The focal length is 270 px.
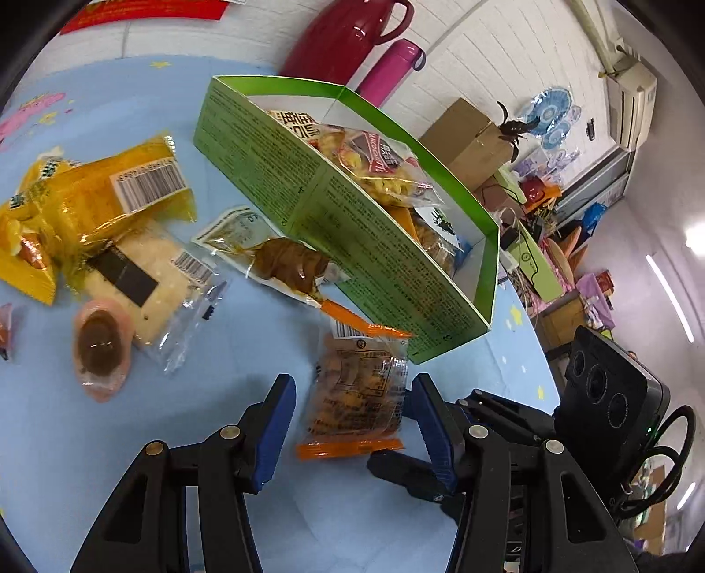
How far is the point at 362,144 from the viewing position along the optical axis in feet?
0.613

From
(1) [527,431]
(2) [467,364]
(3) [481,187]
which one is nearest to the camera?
(1) [527,431]

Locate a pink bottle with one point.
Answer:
(391, 66)

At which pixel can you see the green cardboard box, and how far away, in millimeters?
(352, 246), 168 millimeters

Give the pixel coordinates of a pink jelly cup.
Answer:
(102, 347)

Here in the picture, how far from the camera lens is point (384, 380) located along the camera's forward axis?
134 mm

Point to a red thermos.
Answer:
[347, 35]

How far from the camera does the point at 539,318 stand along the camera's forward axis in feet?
7.195

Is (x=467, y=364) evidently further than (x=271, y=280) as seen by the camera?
Yes

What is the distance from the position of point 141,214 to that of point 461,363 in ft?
0.888

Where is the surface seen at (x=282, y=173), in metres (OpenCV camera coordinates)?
(-0.047, -0.090, 0.159)

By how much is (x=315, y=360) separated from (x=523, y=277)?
85.9cm

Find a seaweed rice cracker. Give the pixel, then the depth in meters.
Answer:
(141, 273), 0.108 meters

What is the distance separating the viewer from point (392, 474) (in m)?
0.116

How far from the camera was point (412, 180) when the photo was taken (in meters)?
0.190

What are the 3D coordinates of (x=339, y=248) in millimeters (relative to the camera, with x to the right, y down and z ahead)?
(-9, -40, 174)

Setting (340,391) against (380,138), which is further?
(380,138)

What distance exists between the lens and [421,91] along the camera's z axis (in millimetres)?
556

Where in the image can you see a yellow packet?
(110,194)

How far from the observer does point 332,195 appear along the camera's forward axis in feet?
0.500

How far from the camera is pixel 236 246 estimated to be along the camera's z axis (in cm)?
15.0

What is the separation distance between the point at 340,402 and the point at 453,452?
74mm

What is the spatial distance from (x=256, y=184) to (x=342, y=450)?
18.5 cm
